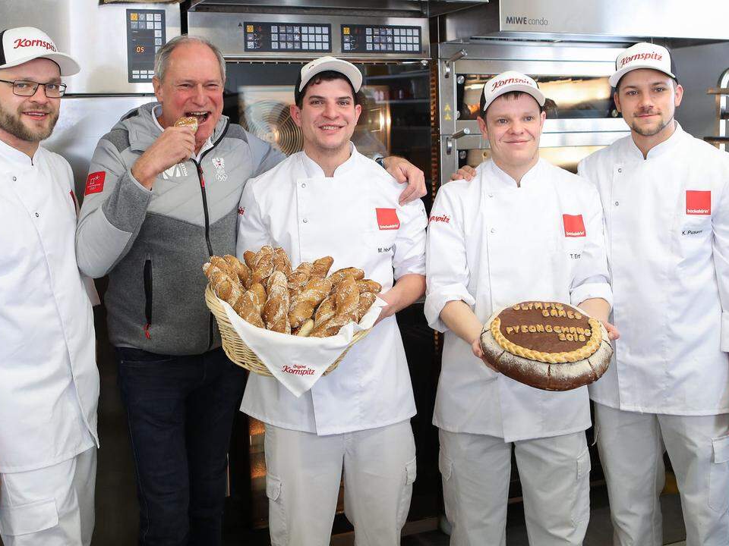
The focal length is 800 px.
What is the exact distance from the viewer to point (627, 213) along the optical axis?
255cm

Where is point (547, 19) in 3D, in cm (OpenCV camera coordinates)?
(69, -95, 303)

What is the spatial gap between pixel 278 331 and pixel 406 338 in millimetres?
1376

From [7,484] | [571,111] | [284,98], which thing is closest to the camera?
[7,484]

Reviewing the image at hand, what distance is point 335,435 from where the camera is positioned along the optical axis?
2366mm

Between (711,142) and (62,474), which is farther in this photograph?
(711,142)

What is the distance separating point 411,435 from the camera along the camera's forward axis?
2.45 metres

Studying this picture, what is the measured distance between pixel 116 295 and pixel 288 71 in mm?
1067

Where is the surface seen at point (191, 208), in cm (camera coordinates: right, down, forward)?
(-51, -19, 236)

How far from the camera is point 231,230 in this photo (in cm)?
244

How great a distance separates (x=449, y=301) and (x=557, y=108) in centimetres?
143

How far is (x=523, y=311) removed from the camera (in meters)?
2.26

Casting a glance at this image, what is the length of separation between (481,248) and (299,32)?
1.10 meters

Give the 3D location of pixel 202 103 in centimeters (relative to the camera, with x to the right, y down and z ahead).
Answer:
(-48, -50, 237)

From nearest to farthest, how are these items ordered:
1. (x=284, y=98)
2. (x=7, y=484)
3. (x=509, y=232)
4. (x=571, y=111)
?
(x=7, y=484) → (x=509, y=232) → (x=284, y=98) → (x=571, y=111)

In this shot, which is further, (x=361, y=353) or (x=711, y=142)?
(x=711, y=142)

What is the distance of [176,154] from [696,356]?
1.67 meters

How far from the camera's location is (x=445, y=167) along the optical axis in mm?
3181

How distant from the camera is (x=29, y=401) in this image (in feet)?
6.82

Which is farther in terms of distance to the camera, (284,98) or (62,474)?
(284,98)

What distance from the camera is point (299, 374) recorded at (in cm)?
198

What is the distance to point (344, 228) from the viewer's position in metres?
2.38

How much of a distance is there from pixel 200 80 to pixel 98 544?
5.69ft
